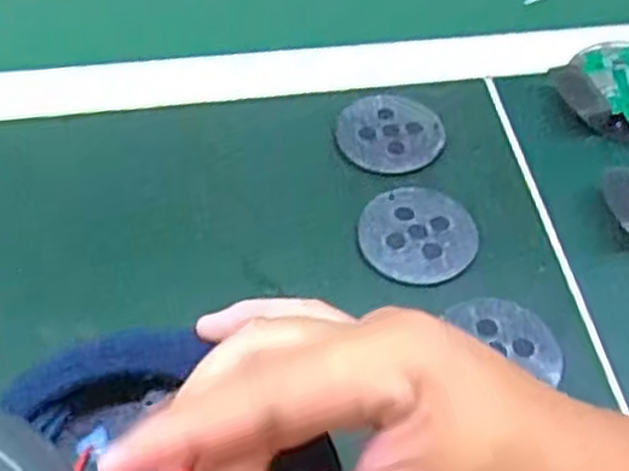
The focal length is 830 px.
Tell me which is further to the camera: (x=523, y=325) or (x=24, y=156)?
(x=24, y=156)

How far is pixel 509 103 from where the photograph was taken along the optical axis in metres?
0.488

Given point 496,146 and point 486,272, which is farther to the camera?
point 496,146

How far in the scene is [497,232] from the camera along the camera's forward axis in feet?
1.415

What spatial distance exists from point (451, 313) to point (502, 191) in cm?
8.6

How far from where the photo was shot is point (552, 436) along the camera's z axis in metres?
0.235

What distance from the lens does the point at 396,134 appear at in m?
0.473

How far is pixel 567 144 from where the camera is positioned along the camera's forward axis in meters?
0.463

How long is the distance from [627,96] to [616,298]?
120 mm

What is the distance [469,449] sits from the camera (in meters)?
0.216

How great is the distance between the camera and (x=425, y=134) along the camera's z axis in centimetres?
47.2

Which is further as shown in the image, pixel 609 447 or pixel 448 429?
pixel 609 447

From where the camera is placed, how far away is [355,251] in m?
0.427

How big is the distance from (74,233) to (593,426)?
0.970 ft

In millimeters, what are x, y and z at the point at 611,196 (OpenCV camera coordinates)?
(162, -21, 445)

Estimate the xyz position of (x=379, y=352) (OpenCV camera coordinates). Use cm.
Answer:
(1.7, 3.1, 21.9)

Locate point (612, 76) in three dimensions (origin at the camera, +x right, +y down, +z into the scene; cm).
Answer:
(17.6, -9.4, 48.3)

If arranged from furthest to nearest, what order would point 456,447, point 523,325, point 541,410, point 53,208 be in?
point 53,208, point 523,325, point 541,410, point 456,447

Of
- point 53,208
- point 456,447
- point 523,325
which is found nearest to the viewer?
point 456,447

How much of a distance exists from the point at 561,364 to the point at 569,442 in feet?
0.510

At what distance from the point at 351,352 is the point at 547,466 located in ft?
0.216

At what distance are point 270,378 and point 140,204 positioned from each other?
261mm

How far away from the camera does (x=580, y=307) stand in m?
0.412
